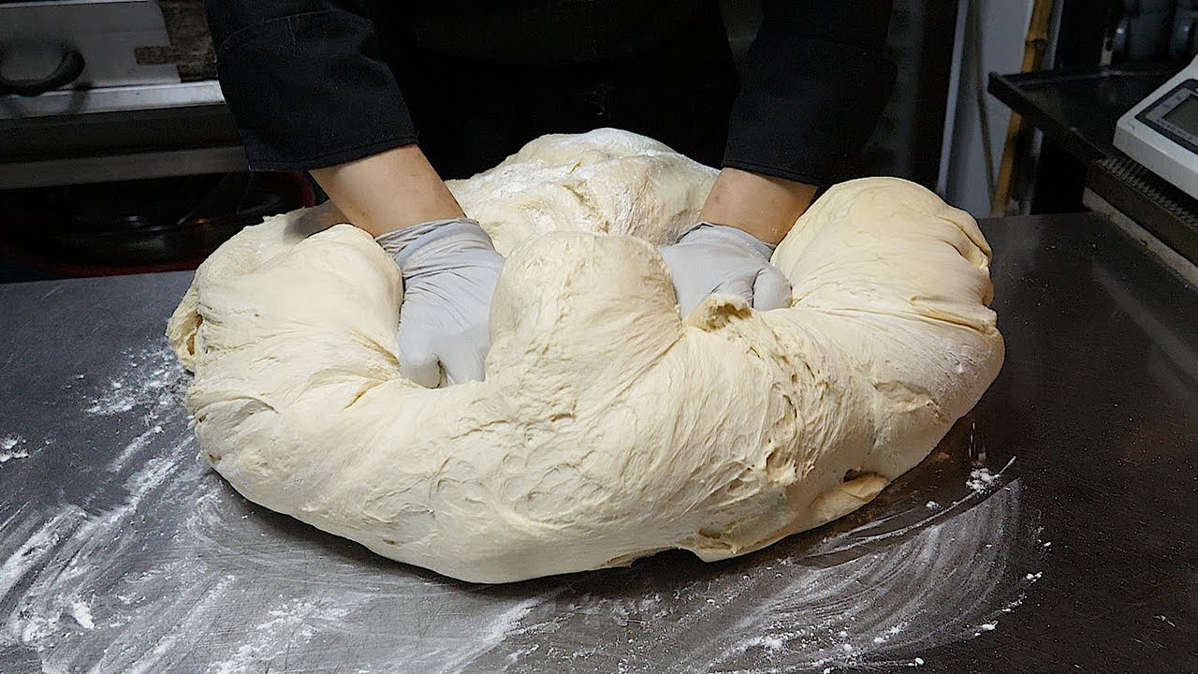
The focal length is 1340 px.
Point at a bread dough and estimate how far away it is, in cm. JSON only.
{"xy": [587, 370], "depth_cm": 75.5}
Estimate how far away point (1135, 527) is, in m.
0.809
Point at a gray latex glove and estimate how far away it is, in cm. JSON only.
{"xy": [444, 299], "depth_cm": 87.4}
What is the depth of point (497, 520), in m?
0.751
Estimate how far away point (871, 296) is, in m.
0.846
